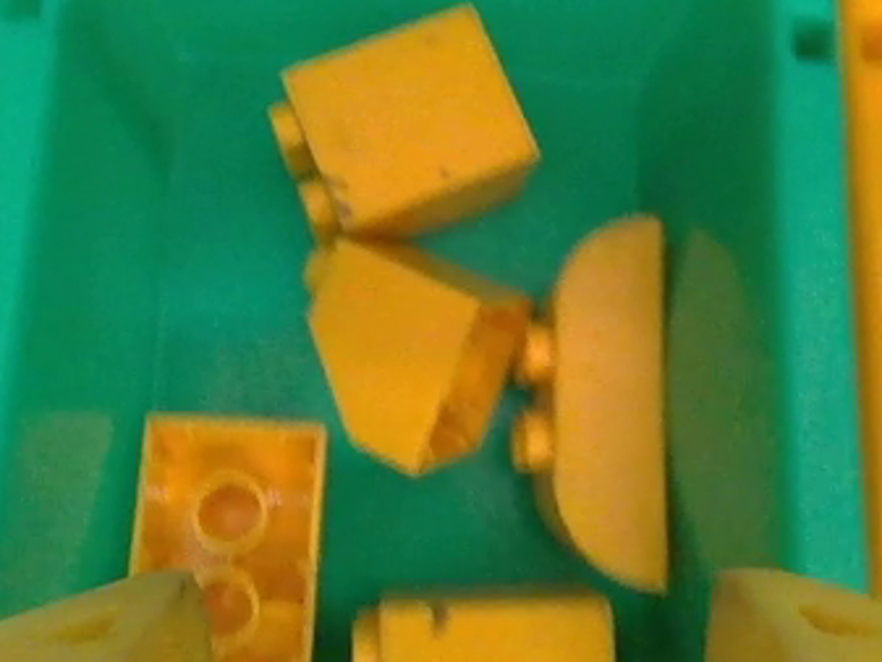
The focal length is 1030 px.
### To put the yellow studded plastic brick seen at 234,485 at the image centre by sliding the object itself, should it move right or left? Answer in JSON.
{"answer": "right"}

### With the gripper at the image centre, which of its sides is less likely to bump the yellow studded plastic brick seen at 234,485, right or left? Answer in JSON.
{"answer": "right"}

